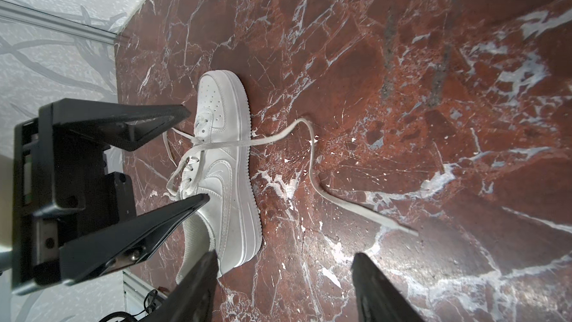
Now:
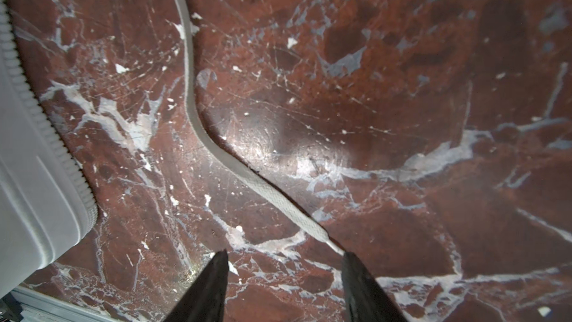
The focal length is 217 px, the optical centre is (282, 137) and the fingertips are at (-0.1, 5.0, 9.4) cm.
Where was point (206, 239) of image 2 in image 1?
[320, 257]
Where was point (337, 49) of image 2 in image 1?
[372, 139]
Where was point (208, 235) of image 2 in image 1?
[321, 253]
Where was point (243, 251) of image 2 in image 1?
[342, 264]
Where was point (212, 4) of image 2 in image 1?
[322, 131]
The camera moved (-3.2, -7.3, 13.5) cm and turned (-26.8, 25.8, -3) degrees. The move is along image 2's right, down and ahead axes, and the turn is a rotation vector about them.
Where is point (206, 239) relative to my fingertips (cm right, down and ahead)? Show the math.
Same point in image 1: (320, 257)
Lens distortion: small
With the camera's turn undone = (320, 257) rotated by (26.8, -25.8, 3) degrees = (217, 144)
Shift in y = 144 − 239 = -95 px
Pixels from centre = 144 − 137 = 7 px
Depth = (focal length × move down − pixels from centre × move ahead) ÷ shift = (217 × (-7.3) − 7 × 13.5) ÷ (-95) = (-1584.1 − 94.5) ÷ (-95) = -1678.6 ÷ (-95) = 17.7 cm
Right of the camera ≈ -6.1 cm
Down from the camera ≈ 7.7 cm
From the fingertips = (right, down, depth) − fingertips = (-6.1, 7.7, 17.7) − (-0.1, 5.0, 9.4) = (-6.0, 2.7, 8.3) cm
Between the fingers? no
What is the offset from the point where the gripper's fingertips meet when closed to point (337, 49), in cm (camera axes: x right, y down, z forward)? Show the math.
Same point in image 1: (372, 139)
Lens distortion: small
With the camera's turn undone = (372, 139) rotated by (26.8, -25.8, 3) degrees = (274, 35)
Shift in x = 274 − 337 = -63 px
Pixels from centre = 274 − 282 = -8 px
Depth = (focal length × move right − pixels from centre × move ahead) ÷ shift = (217 × (-3.2) − (-8) × 13.5) ÷ (-63) = (-694.4 − (-108)) ÷ (-63) = -586.4 ÷ (-63) = 9.3 cm
Right of the camera ≈ 2.4 cm
Down from the camera ≈ -3.5 cm
From the fingertips = (right, down, depth) − fingertips = (2.4, -3.5, 9.3) − (-0.1, 5.0, 9.4) = (2.5, -8.5, -0.1) cm
Between the fingers? no
